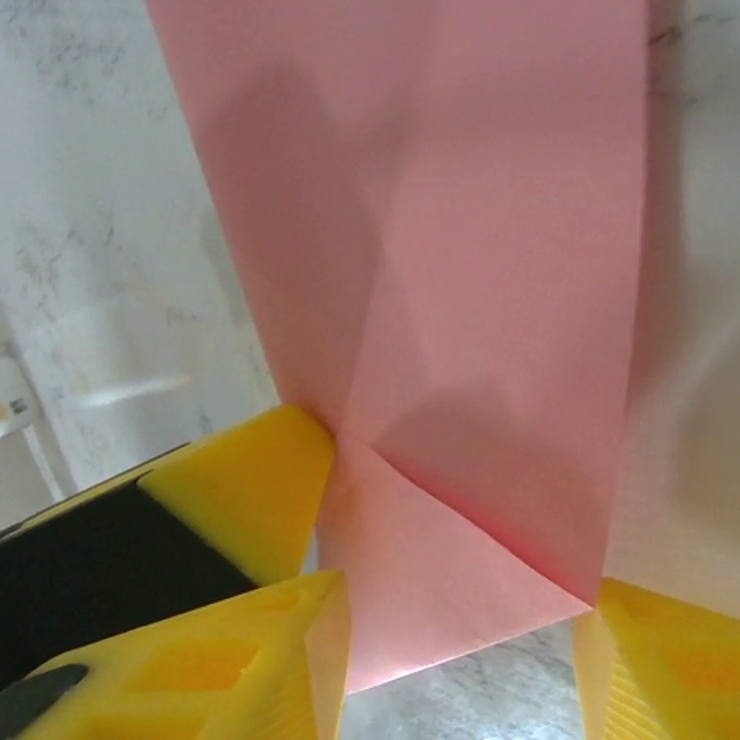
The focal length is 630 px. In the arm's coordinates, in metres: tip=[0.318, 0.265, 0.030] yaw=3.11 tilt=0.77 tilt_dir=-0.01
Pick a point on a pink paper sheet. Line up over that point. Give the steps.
Pink paper sheet: pixel (419, 146)
Spot straight below the gripper: (536, 548)
Gap right in the picture: about -0.025 m
Gap up in the picture: about 0.062 m
Picture right, in the arm's axes = (cos(yaw), sin(yaw)) = (cos(3.11), sin(3.11)) = (-1.000, 0.032)
Picture up, in the arm's axes = (-sin(yaw), cos(yaw)) = (-0.032, -1.000)
Move = gap right * picture right + gap up * picture up = -0.025 * (-1.000, 0.032) + 0.062 * (-0.032, -1.000) = (0.023, -0.063) m
Target = tip + move = (0.318, 0.265) + (0.023, -0.063) = (0.341, 0.202) m
Distance to move = sqrt(0.023^2 + (-0.063)^2) = 0.067 m
Already lined up (within 0.02 m)? 0.067 >= 0.02, so no
